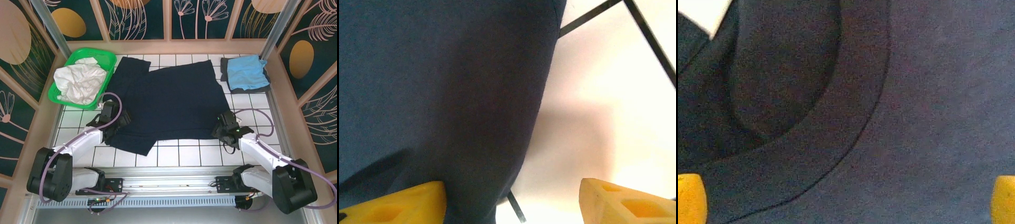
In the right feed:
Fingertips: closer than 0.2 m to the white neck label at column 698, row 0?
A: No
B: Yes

B

